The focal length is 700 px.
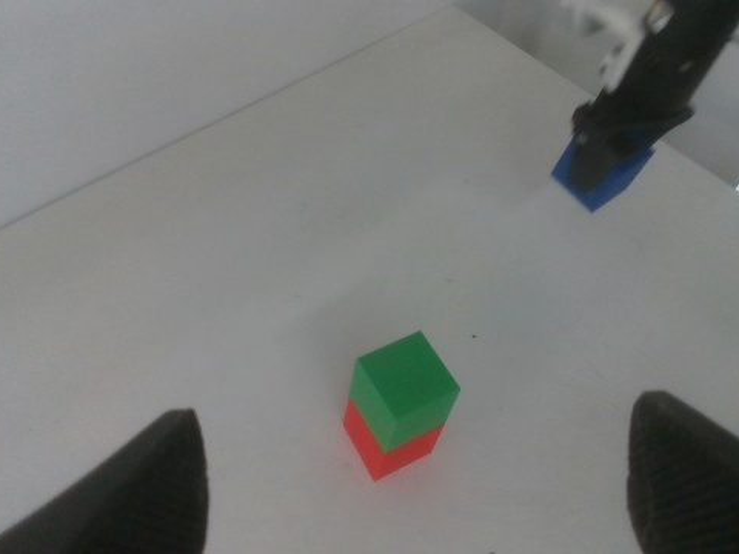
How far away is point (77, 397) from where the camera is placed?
0.525 meters

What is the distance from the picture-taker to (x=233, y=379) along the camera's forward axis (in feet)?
1.782

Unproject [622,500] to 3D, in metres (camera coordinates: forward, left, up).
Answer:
(0.502, -0.185, -0.164)

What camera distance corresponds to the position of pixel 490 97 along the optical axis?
80.3cm

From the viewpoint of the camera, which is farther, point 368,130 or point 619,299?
point 368,130

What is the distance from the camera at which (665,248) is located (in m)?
0.670

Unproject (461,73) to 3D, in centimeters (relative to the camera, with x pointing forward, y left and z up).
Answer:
(82.8, -10.9, 24.3)

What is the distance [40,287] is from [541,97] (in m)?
0.565

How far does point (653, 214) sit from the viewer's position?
27.56 inches

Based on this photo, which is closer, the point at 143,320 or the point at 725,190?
the point at 143,320

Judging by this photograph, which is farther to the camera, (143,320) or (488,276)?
(488,276)

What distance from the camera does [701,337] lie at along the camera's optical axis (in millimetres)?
604

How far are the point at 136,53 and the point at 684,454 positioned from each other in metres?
0.575

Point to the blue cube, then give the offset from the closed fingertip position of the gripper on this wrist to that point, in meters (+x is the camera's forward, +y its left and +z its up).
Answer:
(596,196), offset (0.453, -0.179, 0.096)

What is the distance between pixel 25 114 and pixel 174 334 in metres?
0.203

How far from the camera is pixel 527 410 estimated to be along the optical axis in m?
0.545

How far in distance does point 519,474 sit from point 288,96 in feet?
1.554

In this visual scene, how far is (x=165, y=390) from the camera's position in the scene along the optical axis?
53.3cm
